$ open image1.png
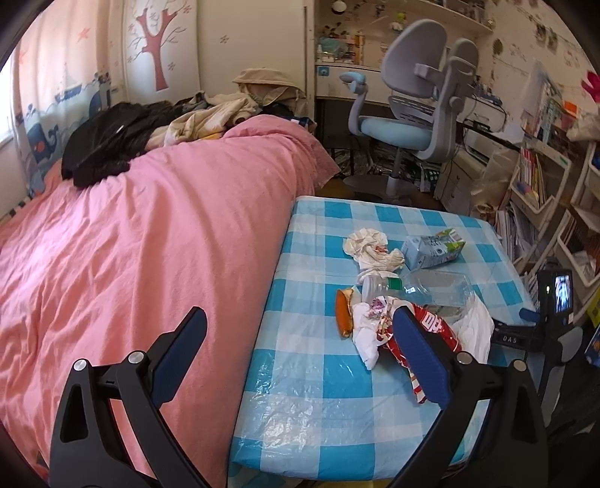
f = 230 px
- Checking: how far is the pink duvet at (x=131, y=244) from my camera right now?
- approximately 32.4 cm
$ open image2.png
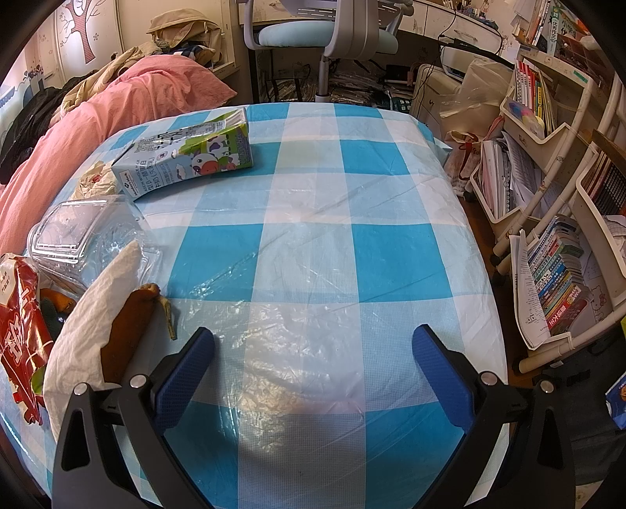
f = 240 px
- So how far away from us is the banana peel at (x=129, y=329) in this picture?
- approximately 9.5 cm
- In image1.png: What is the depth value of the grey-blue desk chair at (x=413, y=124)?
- approximately 66.2 cm
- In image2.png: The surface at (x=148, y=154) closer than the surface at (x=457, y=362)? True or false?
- false
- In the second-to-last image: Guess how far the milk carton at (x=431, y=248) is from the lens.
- approximately 33.9 cm
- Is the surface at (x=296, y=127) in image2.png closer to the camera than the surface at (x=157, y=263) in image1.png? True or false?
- true
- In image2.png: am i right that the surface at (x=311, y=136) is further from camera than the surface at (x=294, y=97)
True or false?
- false
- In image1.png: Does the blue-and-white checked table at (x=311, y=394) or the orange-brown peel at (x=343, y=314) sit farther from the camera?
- the orange-brown peel
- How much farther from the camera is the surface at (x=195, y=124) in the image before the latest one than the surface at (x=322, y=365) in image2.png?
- 59.4 cm
